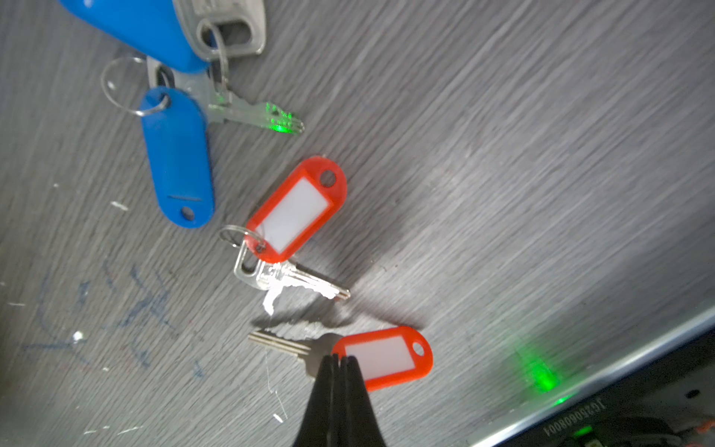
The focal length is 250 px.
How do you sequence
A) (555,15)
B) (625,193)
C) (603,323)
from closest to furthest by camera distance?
1. (555,15)
2. (625,193)
3. (603,323)

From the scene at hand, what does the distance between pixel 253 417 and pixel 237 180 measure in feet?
0.453

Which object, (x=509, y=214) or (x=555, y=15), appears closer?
(x=555, y=15)

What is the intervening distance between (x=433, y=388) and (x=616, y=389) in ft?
0.321

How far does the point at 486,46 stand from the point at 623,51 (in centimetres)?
4.4

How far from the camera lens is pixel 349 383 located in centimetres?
7.8

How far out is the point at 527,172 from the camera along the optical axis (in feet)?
0.312

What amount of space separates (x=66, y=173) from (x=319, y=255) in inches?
4.08

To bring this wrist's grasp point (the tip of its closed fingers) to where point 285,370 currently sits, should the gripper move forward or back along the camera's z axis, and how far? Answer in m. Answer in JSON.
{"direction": "forward", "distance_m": 0.042}

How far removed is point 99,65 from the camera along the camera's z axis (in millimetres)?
84

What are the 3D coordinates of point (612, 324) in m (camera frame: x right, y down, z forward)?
(0.130, 0.045, 0.121)

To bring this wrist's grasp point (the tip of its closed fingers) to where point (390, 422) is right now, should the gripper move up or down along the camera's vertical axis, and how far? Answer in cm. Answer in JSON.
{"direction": "down", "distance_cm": 6.1}

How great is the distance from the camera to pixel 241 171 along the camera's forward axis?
9.7cm

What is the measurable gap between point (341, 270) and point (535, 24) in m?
0.105

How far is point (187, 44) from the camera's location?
0.078 meters

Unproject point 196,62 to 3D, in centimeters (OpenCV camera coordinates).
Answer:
(-4.8, -4.9, 8.0)

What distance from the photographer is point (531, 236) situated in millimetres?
105

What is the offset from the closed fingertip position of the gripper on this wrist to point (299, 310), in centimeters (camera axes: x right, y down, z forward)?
(-2.3, -1.2, 2.6)

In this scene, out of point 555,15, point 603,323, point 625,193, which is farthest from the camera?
point 603,323

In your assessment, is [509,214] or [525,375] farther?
[525,375]

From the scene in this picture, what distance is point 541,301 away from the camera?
11.7 cm

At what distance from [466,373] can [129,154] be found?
0.183m

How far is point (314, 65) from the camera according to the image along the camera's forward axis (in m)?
0.083

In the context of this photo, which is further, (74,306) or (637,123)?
(74,306)

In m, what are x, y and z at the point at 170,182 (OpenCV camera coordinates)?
(-0.067, -0.015, 0.096)

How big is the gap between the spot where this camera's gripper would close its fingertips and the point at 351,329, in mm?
30

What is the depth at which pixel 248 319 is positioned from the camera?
124 mm
